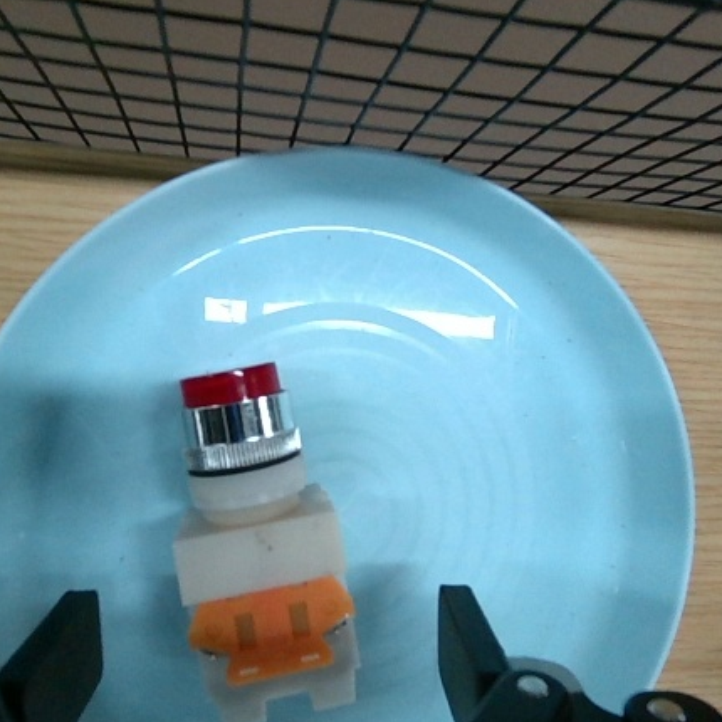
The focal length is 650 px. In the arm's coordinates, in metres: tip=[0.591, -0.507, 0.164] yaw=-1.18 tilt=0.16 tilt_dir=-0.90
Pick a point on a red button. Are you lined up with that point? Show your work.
Red button: pixel (257, 573)
Going straight down, the gripper lands at: (271, 609)
Error right in the image ≈ -0.004 m
Error up in the image ≈ 0.016 m
Image right, in the arm's axes = (cos(yaw), sin(yaw)) = (cos(-1.18), sin(-1.18)) = (0.381, -0.925)
Image up, in the arm's axes = (-sin(yaw), cos(yaw)) = (0.925, 0.381)
Move = error right * image right + error up * image up = -0.004 * (0.381, -0.925) + 0.016 * (0.925, 0.381) = (0.013, 0.010) m
Target = tip + move = (0.591, -0.507) + (0.013, 0.010) = (0.604, -0.497) m
Distance to move = sqrt(0.013^2 + 0.010^2) = 0.016 m
Lined up (within 0.02 m)? 0.016 < 0.02, so yes
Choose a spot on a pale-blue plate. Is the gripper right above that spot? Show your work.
Pale-blue plate: pixel (494, 423)
Going straight down, the gripper lands at: (271, 609)
Error right in the image ≈ 0.062 m
Error up in the image ≈ 0.044 m
Image right, in the arm's axes = (cos(yaw), sin(yaw)) = (cos(-1.18), sin(-1.18)) = (0.381, -0.925)
Image up, in the arm's axes = (-sin(yaw), cos(yaw)) = (0.925, 0.381)
Move = error right * image right + error up * image up = 0.062 * (0.381, -0.925) + 0.044 * (0.925, 0.381) = (0.064, -0.041) m
Target = tip + move = (0.591, -0.507) + (0.064, -0.041) = (0.655, -0.548) m
Distance to move = sqrt(0.064^2 + (-0.041)^2) = 0.076 m
Lined up (within 0.02 m)? 0.076 >= 0.02, so no
